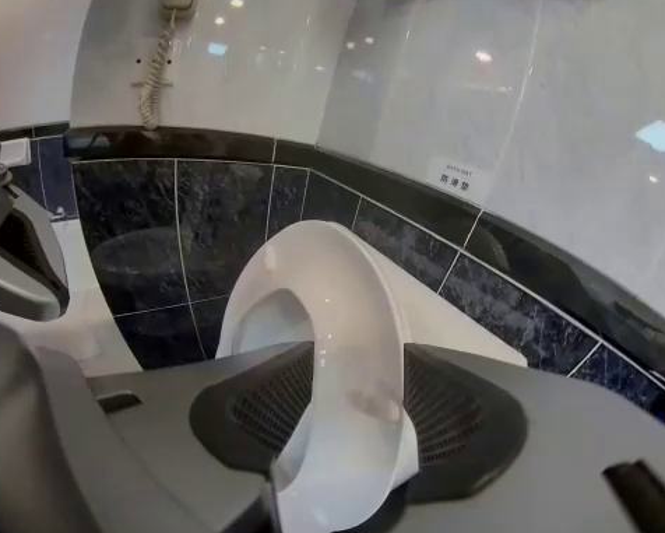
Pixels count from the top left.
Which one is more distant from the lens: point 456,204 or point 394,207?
point 394,207
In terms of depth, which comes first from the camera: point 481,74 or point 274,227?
point 481,74
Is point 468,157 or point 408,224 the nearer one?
point 468,157
